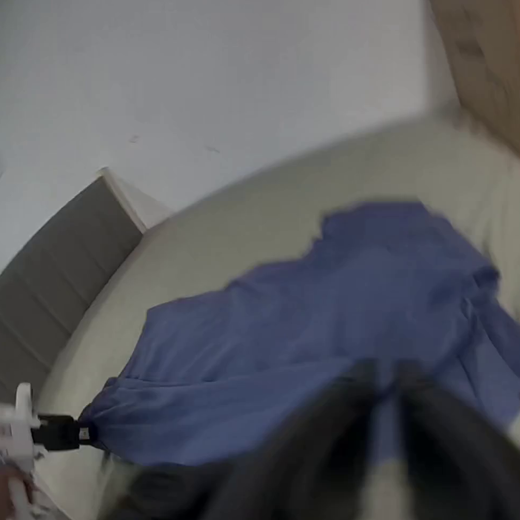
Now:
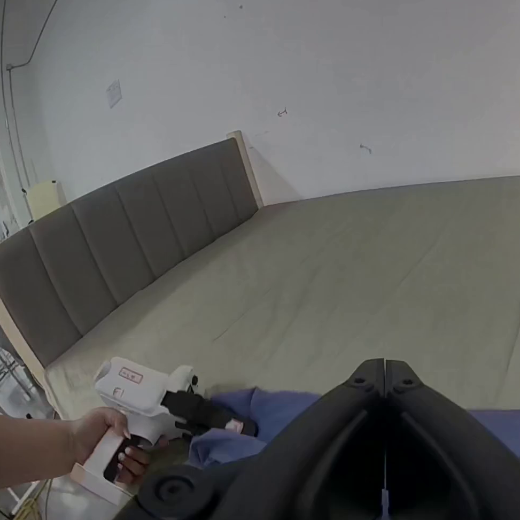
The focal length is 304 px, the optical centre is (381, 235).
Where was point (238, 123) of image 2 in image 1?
[103, 161]
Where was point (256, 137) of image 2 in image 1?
[121, 168]
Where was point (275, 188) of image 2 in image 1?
[151, 210]
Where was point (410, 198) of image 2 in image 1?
[256, 187]
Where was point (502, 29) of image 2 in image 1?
out of view
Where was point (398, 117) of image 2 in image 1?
[232, 111]
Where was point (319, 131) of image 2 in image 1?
[169, 146]
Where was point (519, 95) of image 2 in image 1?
[341, 53]
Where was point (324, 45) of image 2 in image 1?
[151, 63]
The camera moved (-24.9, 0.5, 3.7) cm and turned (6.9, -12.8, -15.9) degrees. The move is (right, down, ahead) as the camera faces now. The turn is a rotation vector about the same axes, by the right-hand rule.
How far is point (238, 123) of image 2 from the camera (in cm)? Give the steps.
Match in image 1: (103, 161)
Lens distortion: too large to triangulate
Depth ≈ 126.7 cm
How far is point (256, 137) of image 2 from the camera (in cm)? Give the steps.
Match in image 1: (121, 168)
Lens distortion: too large to triangulate
Depth ≈ 127.3 cm
